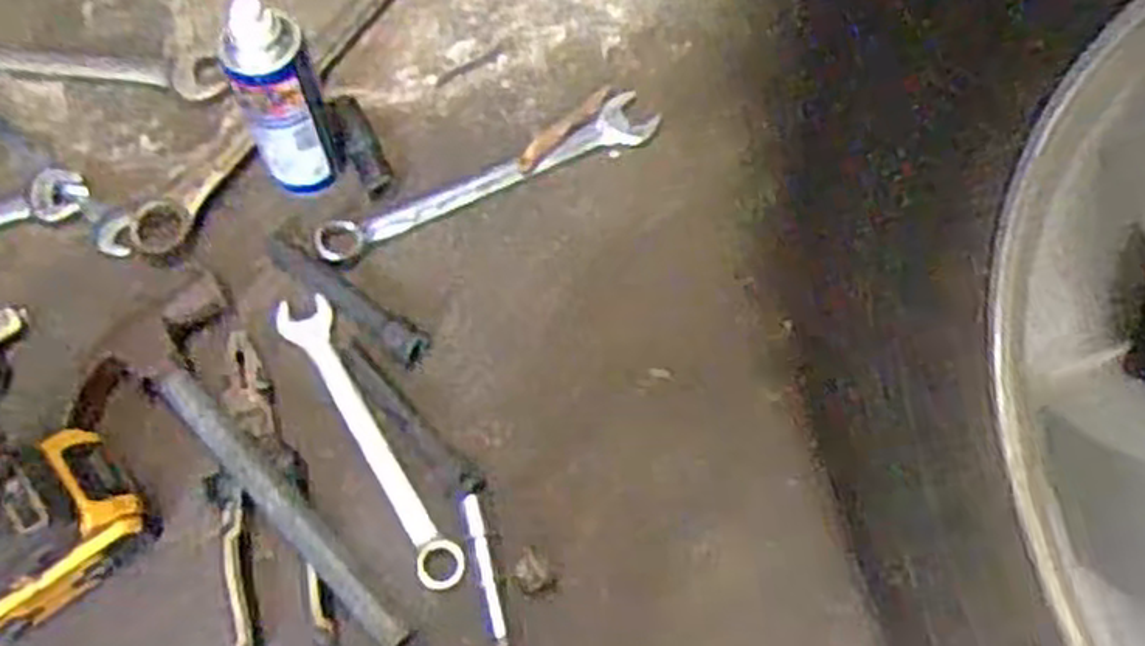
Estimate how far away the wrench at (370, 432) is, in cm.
69.2
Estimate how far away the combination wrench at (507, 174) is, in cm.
77.2
